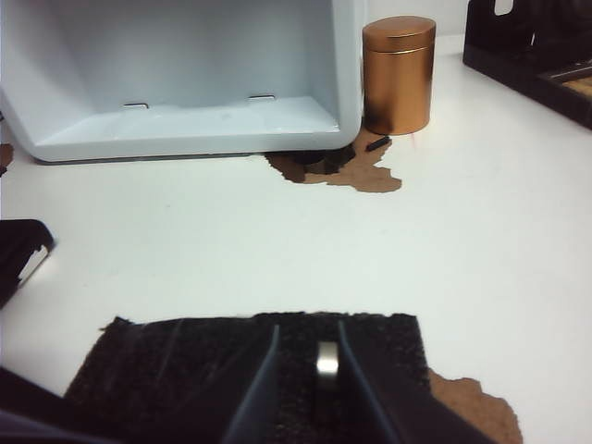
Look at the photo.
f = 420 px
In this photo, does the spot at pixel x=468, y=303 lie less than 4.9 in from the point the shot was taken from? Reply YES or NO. NO
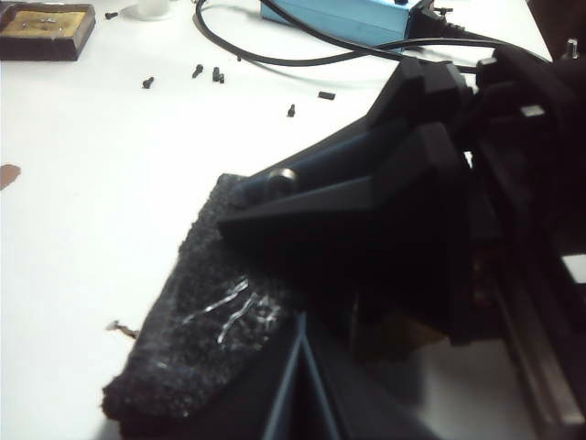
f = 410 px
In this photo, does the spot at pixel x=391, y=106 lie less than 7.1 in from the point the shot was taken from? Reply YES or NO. YES
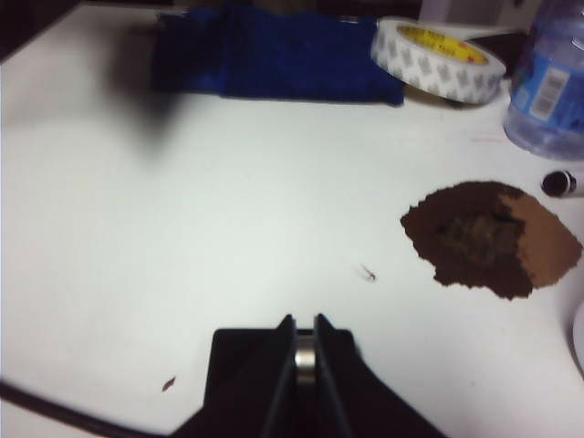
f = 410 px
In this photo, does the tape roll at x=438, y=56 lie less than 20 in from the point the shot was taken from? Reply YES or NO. YES
